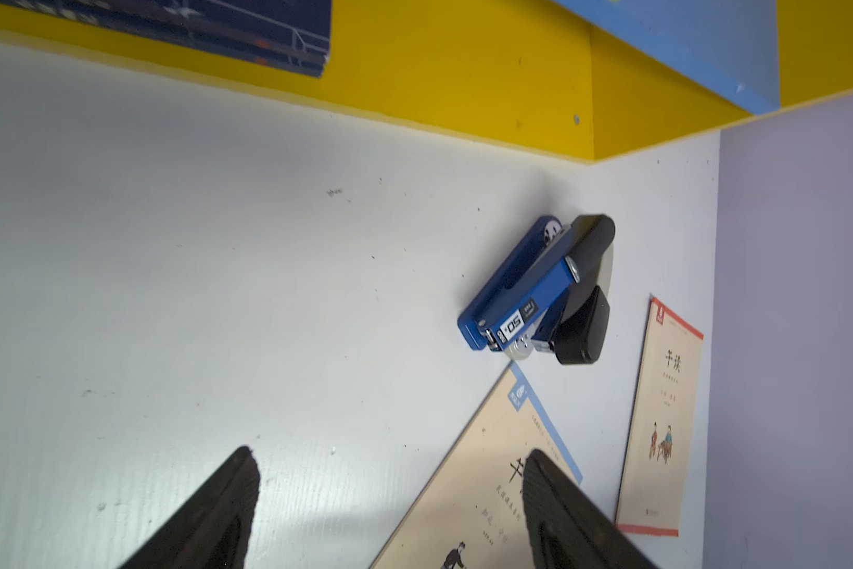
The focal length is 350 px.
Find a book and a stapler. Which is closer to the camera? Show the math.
Book: pixel (649, 502), depth ≈ 43.6 cm
Stapler: pixel (538, 307), depth ≈ 27.2 cm
Comparison: 27.2 < 43.6
Closer to the camera: stapler
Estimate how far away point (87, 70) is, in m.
0.171
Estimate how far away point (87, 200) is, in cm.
17.0
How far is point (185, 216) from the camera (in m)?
0.191
